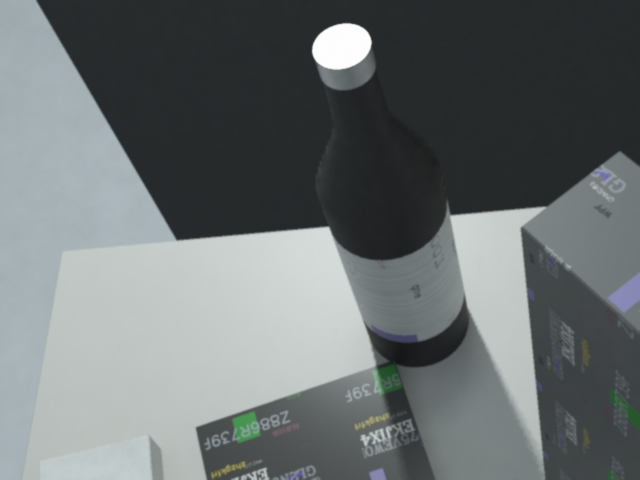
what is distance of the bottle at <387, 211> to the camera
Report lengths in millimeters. around 633 mm
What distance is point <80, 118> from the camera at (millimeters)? around 2155 mm
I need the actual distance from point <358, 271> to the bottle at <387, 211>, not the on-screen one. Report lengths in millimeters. around 72 mm
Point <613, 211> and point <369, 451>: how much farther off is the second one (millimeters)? around 290 mm
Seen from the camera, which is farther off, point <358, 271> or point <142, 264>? point <142, 264>
